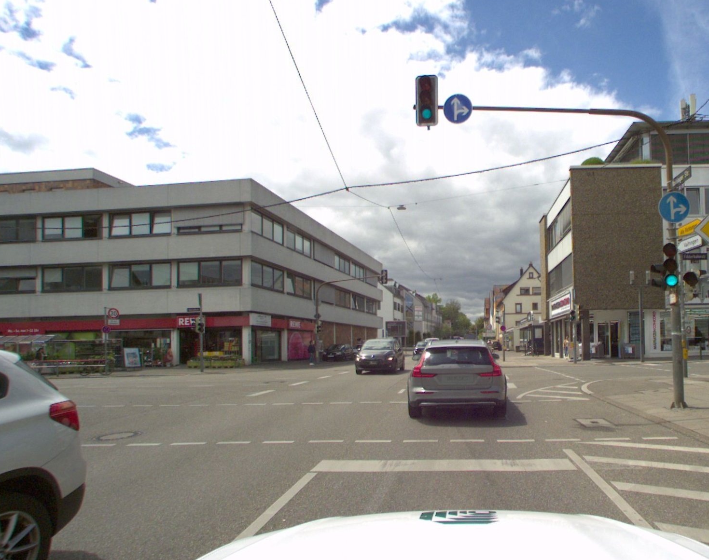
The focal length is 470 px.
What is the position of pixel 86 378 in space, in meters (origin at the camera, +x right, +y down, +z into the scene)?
(-1.96, 0.76, 3.97)

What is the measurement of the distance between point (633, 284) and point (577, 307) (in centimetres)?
300

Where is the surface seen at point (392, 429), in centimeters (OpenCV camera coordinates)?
(63, 243, 760)

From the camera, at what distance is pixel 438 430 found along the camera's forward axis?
7208mm

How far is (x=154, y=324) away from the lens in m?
35.1

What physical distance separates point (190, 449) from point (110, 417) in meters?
3.47

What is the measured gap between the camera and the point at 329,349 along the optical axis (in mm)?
38872

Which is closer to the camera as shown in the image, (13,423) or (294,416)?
(13,423)

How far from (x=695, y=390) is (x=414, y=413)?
22.4ft

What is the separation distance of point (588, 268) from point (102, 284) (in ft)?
124

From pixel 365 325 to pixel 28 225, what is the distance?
30.3 meters

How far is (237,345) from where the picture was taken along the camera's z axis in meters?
33.8

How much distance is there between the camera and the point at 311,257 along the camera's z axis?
44003 mm

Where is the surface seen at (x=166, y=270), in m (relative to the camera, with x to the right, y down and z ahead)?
(-12.46, -0.41, 35.90)

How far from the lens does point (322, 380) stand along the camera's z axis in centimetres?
1820

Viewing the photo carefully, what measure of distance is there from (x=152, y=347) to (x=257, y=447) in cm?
3642

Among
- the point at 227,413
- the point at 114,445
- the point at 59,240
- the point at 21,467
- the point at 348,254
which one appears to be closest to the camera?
the point at 21,467

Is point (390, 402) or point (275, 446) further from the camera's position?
point (390, 402)

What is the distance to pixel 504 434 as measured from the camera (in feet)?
22.0

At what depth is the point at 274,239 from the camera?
125 ft

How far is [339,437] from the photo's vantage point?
7.21m

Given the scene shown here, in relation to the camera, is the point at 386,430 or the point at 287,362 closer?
the point at 386,430

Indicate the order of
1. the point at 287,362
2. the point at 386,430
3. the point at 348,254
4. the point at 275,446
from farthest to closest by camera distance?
the point at 348,254 → the point at 287,362 → the point at 386,430 → the point at 275,446
